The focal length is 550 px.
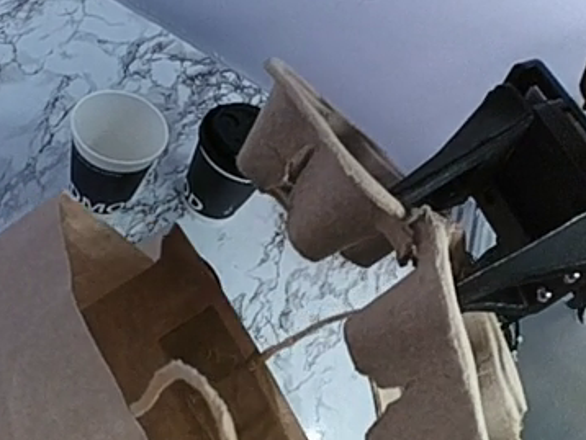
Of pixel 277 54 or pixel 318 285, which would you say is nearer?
pixel 318 285

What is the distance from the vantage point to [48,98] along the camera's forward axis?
0.58 meters

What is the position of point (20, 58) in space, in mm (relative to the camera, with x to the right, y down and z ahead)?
(-329, -198, 596)

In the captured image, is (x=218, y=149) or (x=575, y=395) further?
(x=575, y=395)

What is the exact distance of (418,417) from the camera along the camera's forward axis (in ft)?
0.52

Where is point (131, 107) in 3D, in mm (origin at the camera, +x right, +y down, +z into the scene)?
(-152, -107, 500)

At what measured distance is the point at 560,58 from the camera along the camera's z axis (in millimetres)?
642

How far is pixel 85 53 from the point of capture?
0.65 meters

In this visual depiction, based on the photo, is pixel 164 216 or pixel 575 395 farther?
pixel 575 395

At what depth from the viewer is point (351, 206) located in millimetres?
191

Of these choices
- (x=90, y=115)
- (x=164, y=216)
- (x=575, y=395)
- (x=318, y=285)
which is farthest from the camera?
(x=575, y=395)

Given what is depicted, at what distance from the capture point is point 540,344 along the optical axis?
0.74 m

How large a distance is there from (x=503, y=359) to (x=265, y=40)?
667 millimetres

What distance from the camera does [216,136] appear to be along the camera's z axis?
19.82 inches

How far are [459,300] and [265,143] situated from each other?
9.6 centimetres

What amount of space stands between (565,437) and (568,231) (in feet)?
2.07

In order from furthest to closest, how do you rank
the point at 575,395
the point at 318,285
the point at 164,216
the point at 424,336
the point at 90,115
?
the point at 575,395 → the point at 318,285 → the point at 164,216 → the point at 90,115 → the point at 424,336

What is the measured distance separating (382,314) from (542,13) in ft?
1.96

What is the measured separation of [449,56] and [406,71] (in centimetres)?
6.6

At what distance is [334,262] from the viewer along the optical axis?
64.3cm

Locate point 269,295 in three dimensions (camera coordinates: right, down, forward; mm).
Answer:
(-25, 79, 577)

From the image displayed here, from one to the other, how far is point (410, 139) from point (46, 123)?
0.51 m

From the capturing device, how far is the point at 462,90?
2.389 ft
